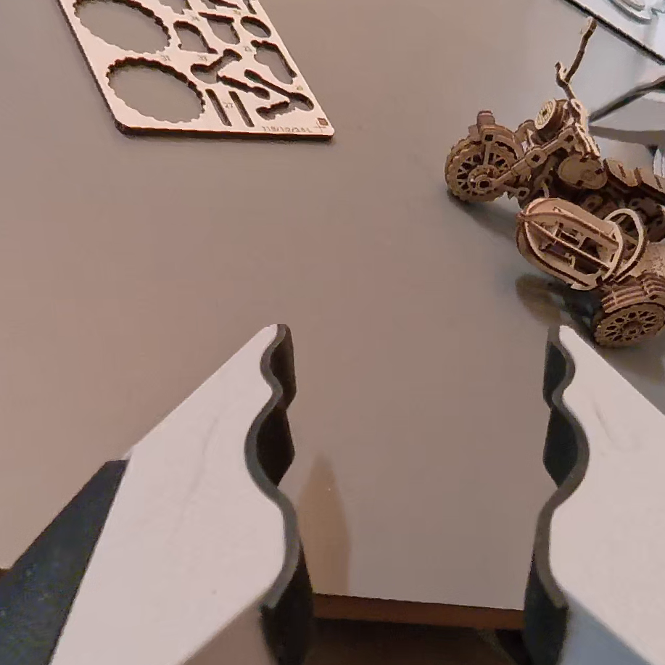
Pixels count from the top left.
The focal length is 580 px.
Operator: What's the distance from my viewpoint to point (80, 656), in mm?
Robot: 66 mm
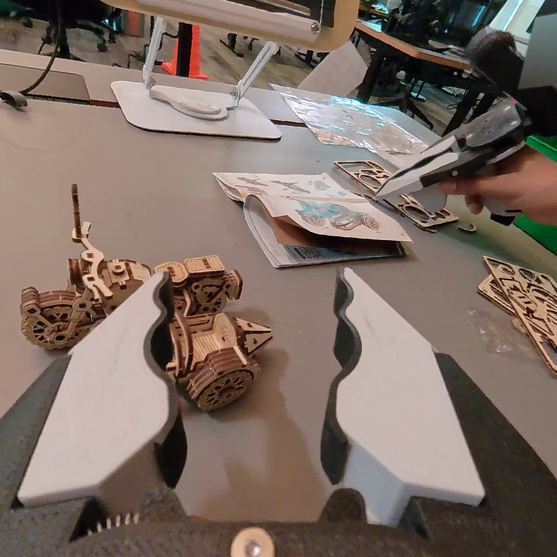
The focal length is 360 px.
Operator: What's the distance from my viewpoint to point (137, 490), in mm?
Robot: 62 mm
